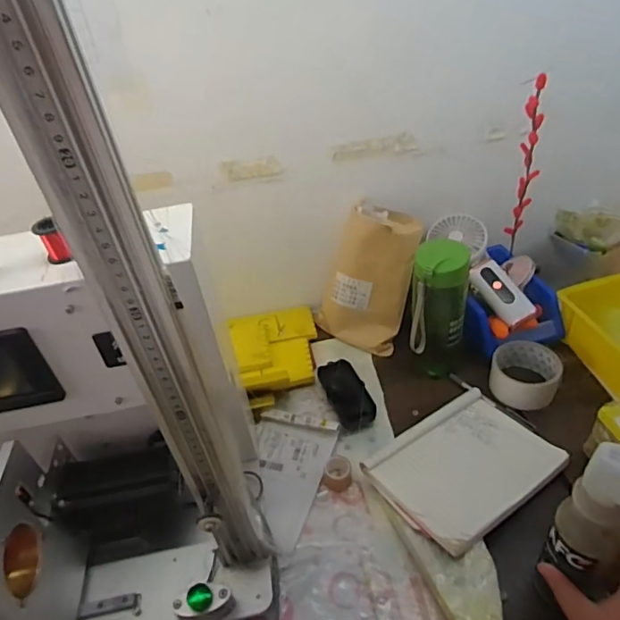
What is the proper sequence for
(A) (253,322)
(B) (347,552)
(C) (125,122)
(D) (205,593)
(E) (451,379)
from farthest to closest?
(A) (253,322)
(E) (451,379)
(C) (125,122)
(B) (347,552)
(D) (205,593)

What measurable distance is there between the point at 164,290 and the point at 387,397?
1.512ft

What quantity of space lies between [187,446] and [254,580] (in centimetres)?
22.2

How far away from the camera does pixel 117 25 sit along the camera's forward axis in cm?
56.3

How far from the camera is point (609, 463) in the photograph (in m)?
0.379

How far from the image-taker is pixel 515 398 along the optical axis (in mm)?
655

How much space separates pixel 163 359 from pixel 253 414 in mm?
354

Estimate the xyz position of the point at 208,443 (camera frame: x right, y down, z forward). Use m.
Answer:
(-0.081, 0.106, 0.399)

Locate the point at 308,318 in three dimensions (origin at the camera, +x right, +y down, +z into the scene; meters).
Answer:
(-0.002, 0.014, 0.818)

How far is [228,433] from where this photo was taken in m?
0.428

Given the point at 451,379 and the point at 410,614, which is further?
the point at 451,379

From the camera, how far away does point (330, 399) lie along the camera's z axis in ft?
2.261

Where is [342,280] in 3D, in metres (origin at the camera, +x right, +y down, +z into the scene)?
(0.049, -0.043, 0.748)

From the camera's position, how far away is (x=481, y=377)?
68.8 centimetres

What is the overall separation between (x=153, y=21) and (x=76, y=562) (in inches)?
23.60

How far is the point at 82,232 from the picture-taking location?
0.882ft

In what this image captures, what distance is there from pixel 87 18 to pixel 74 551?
573 millimetres

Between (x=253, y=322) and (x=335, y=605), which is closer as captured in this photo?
(x=335, y=605)

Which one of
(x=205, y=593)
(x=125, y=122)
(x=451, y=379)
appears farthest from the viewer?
(x=451, y=379)

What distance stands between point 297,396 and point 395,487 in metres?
0.205

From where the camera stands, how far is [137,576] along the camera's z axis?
1.765ft

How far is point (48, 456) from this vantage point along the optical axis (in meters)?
0.515

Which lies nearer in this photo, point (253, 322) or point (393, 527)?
point (393, 527)
